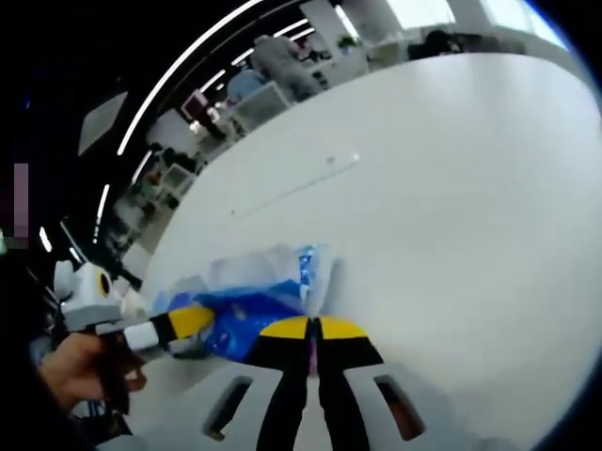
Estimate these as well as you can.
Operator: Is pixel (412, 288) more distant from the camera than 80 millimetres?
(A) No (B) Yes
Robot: (B) Yes
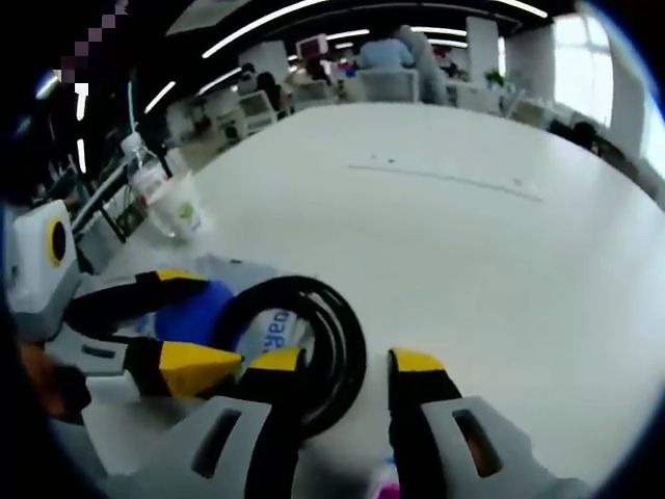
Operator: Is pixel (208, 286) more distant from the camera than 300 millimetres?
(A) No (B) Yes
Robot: (A) No
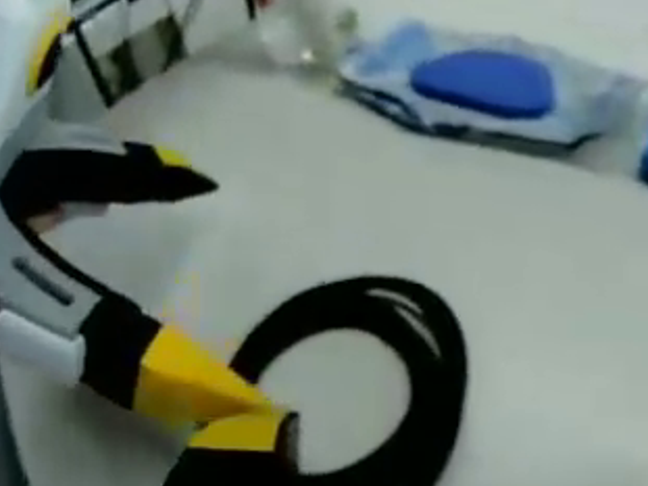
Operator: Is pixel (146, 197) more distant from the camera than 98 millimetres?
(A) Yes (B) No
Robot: (A) Yes
